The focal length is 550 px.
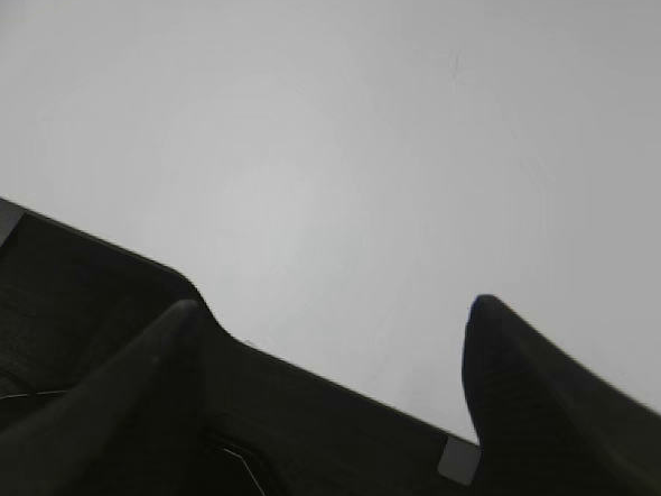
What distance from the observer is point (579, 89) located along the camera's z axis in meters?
0.366

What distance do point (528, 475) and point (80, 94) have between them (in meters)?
0.375

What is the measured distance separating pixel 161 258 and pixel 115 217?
42 millimetres

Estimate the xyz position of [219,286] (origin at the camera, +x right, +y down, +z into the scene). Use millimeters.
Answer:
(-65, 22, 324)

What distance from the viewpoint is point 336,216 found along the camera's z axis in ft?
1.108

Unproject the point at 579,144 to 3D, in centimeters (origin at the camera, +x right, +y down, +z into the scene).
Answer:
(16.1, -6.7, 35.0)

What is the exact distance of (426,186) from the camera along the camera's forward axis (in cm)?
34.3

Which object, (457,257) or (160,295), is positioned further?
(160,295)

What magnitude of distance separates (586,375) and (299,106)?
12.15 inches

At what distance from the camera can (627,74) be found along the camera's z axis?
1.210 feet

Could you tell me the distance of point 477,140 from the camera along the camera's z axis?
0.353 meters

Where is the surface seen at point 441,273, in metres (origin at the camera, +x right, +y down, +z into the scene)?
(0.066, 0.015, 0.323)

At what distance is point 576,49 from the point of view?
14.85 inches

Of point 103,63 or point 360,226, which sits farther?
point 103,63

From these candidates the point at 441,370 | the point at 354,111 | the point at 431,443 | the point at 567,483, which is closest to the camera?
the point at 567,483

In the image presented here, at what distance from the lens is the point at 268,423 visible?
3.246ft

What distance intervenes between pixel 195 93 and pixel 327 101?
0.090 m

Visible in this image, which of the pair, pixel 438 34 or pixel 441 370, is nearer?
pixel 441 370

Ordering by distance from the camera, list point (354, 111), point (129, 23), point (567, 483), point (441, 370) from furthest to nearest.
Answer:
point (129, 23), point (354, 111), point (441, 370), point (567, 483)

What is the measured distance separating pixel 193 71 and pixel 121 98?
0.167 ft

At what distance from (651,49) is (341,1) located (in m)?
0.221

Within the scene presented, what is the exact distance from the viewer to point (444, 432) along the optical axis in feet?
0.975

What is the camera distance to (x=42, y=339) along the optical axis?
3.328 feet
